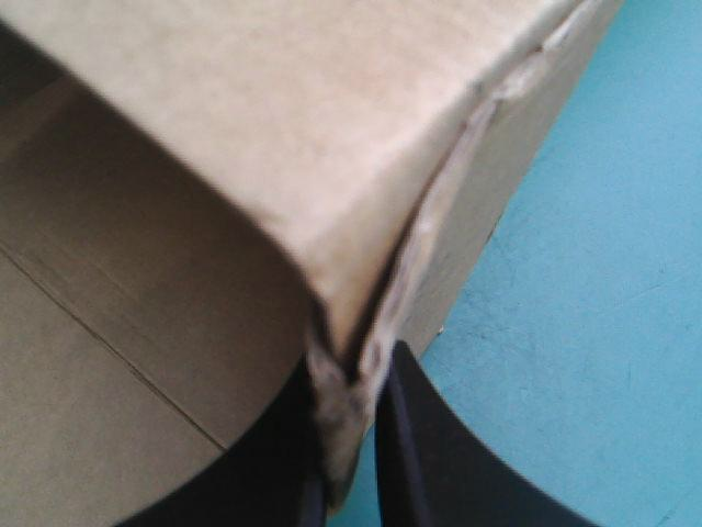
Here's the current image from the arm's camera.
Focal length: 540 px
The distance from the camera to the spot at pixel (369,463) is 22.2 centimeters.
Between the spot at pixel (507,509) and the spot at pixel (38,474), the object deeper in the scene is the spot at pixel (38,474).
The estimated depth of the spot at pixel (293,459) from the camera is 7.4 centimeters.
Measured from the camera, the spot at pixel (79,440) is 22.0 centimeters away.
